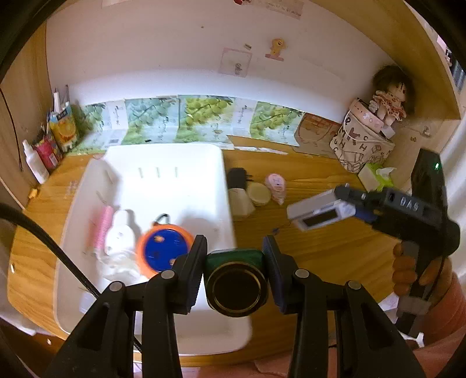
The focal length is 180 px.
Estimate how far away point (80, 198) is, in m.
0.20
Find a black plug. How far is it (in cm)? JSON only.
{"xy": [236, 178], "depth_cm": 35.7}
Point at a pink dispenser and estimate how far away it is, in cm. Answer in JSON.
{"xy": [275, 184], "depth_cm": 37.6}
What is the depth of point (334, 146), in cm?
54.8
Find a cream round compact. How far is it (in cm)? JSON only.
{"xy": [258, 194], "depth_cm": 35.2}
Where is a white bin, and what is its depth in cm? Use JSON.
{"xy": [163, 186], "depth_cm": 33.7}
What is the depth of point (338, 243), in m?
0.33
